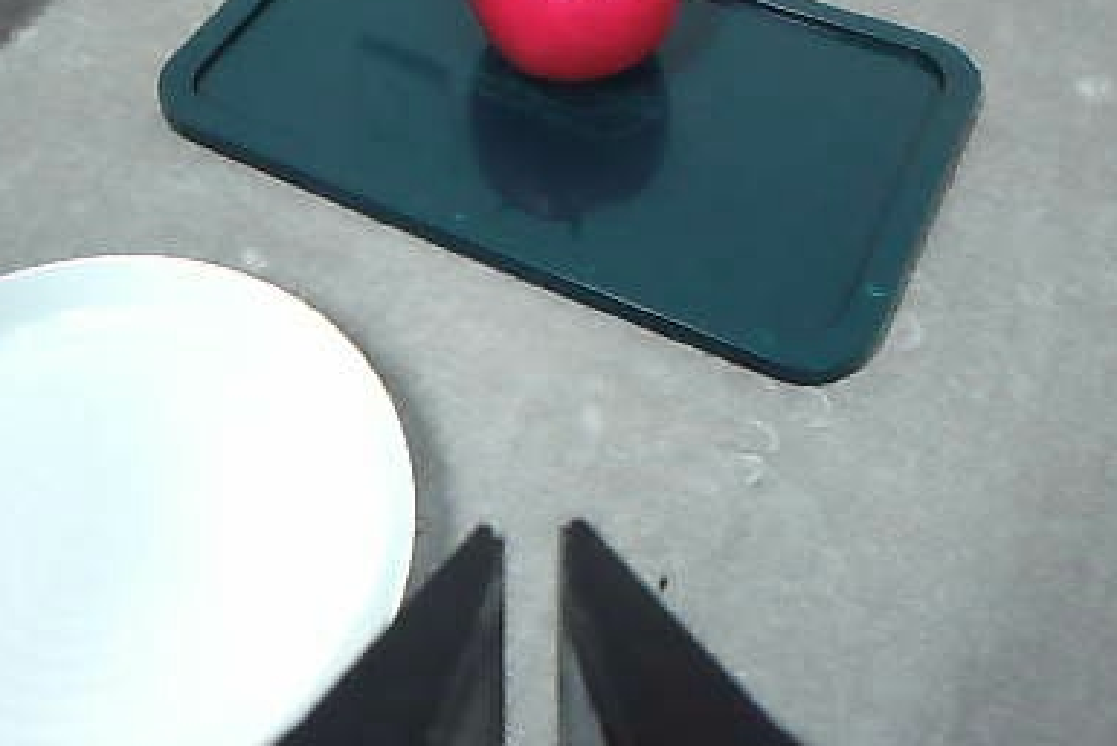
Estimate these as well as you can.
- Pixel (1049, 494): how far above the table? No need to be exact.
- approximately 0 mm
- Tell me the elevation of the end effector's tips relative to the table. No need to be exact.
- approximately 227 mm
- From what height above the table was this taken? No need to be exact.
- approximately 342 mm
